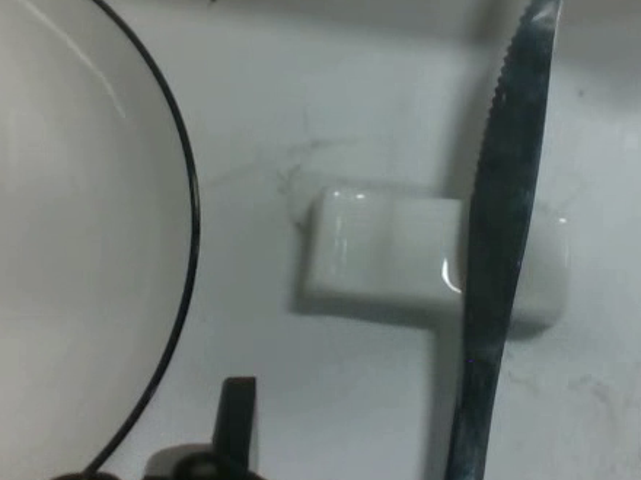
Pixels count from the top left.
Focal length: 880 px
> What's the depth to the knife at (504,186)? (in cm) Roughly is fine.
26 centimetres.
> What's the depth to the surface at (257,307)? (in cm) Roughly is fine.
27 centimetres.
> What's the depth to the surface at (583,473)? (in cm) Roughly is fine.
26 centimetres.
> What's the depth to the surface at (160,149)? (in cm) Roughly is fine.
26 centimetres.
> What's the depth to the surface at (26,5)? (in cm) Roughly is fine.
27 centimetres.
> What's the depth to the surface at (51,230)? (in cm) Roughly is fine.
27 centimetres.
